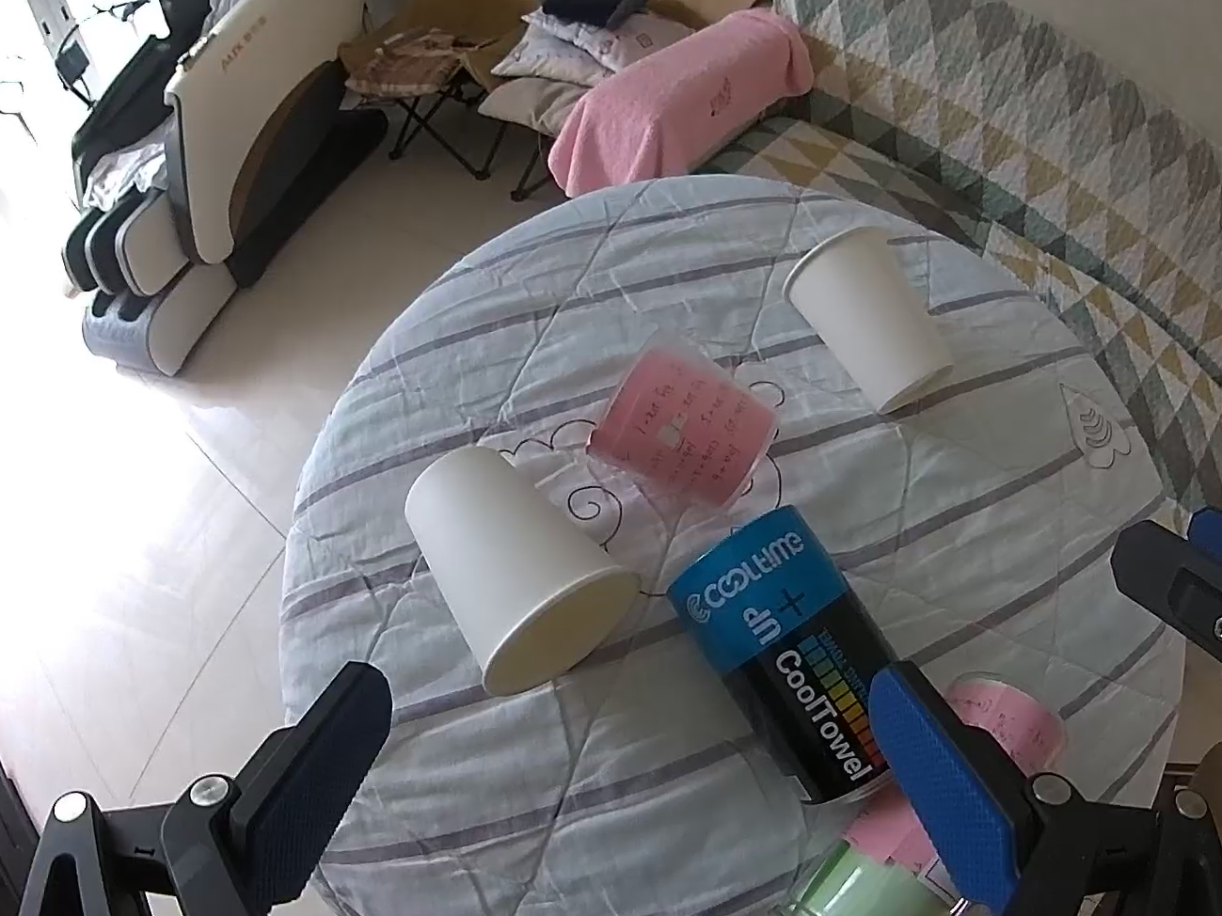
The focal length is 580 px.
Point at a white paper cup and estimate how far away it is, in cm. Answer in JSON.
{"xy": [531, 592], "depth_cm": 18.9}
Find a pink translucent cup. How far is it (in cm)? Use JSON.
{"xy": [683, 426], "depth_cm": 23.5}
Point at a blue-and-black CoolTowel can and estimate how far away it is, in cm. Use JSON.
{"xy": [767, 604], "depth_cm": 19.9}
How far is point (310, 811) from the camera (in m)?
0.07
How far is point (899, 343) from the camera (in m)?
0.26
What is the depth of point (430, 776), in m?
0.22
